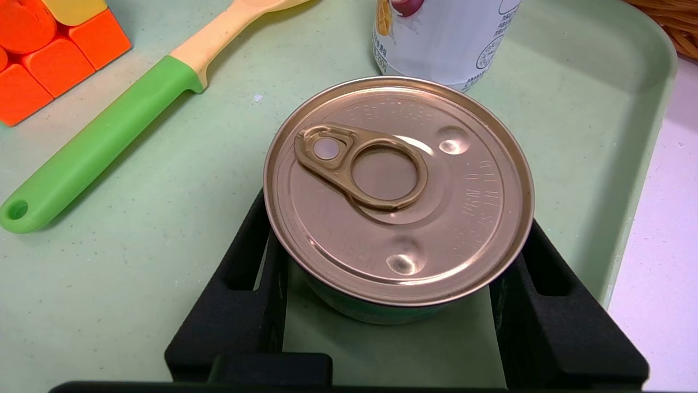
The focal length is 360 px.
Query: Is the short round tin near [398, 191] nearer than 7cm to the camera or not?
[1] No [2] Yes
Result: [1]
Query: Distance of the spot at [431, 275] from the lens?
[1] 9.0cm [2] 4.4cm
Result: [1]
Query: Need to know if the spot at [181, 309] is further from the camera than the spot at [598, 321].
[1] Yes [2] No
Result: [1]
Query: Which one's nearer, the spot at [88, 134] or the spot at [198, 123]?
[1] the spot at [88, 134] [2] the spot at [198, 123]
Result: [1]
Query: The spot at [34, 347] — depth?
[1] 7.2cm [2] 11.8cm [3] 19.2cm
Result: [2]
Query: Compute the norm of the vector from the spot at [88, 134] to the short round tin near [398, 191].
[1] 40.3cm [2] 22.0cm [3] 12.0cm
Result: [3]
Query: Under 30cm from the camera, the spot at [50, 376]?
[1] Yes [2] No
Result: [1]
